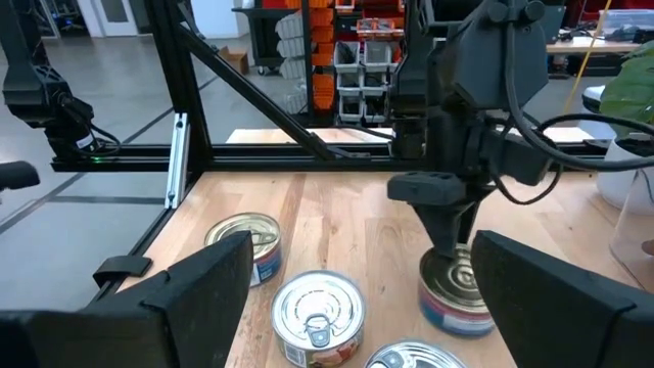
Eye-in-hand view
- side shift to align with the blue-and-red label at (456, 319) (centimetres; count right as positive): 10
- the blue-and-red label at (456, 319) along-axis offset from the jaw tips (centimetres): 14
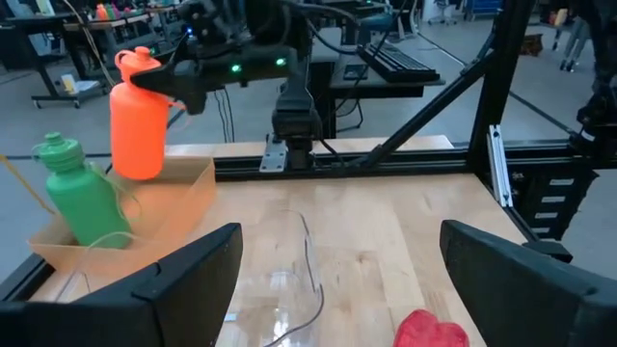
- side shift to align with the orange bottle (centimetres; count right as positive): -24
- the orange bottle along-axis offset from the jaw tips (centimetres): 31
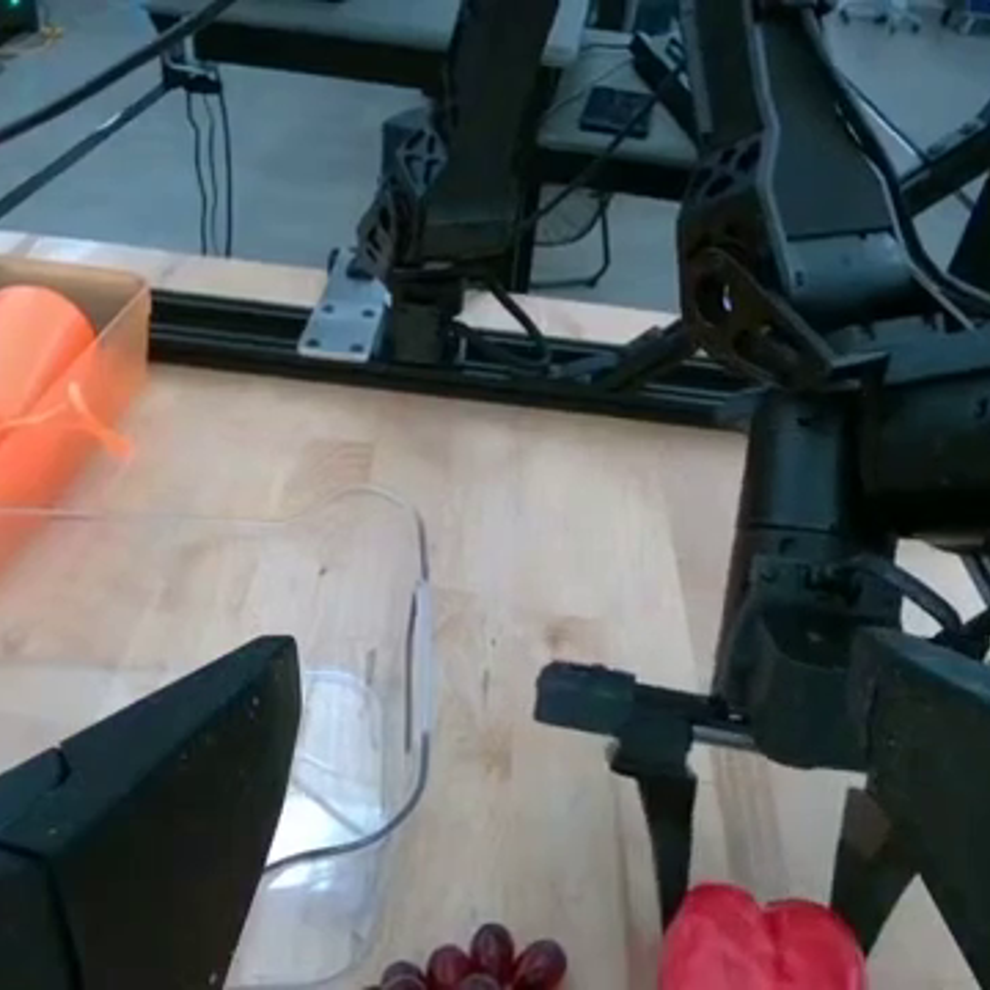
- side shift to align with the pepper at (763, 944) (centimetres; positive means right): 8
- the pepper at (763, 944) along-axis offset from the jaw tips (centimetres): 12
